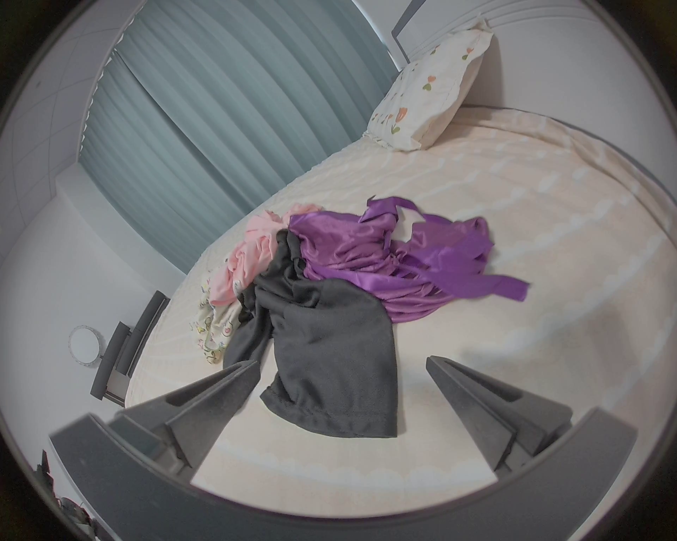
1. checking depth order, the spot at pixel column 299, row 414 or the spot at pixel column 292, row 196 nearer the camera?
The spot at pixel column 299, row 414.
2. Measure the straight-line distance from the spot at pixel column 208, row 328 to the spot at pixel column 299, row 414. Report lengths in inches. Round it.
10 inches.
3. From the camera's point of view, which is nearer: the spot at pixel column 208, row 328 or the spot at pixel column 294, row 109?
The spot at pixel column 208, row 328.
